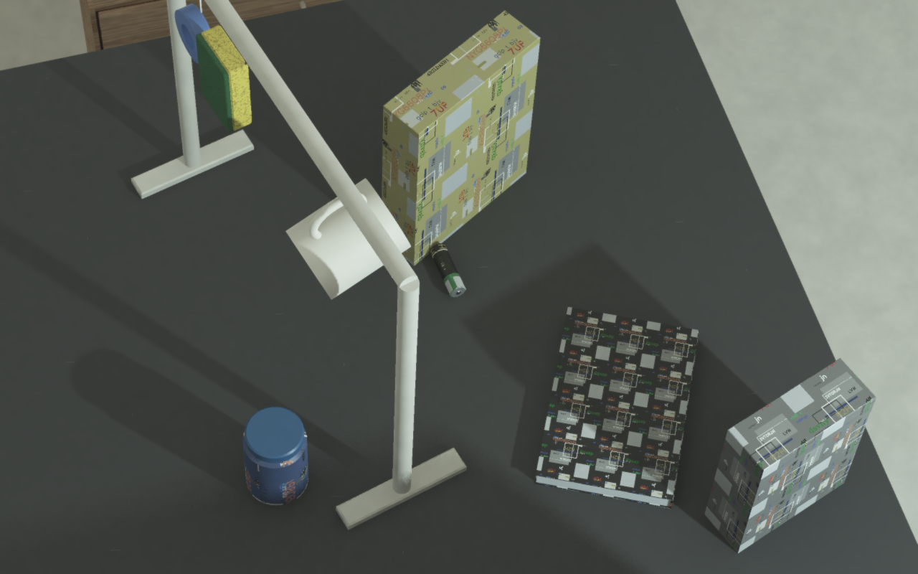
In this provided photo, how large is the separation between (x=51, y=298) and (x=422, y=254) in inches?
18.17

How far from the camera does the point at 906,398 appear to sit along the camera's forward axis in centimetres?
387.0

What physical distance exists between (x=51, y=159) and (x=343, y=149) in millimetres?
374

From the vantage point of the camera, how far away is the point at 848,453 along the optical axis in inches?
105.17

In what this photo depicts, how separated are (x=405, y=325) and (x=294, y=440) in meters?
0.30

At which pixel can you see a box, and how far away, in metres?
(788, 455), 2.535 metres

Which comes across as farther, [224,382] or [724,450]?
[224,382]

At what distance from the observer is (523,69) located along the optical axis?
2766 mm

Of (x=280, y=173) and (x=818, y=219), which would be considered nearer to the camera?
(x=280, y=173)

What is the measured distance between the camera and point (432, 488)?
8.936 ft

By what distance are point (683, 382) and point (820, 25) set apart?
1.67m

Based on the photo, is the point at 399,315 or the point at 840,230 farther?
the point at 840,230

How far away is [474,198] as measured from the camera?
2.90m

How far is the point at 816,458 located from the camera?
260.6cm

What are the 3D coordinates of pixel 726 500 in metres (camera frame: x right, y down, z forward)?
(0.307, 0.244, 2.644)

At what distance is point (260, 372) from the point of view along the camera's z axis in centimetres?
280.1

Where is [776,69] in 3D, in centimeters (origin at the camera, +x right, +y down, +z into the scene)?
(58.2, -40.0, 423.9)

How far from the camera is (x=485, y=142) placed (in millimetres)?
2817
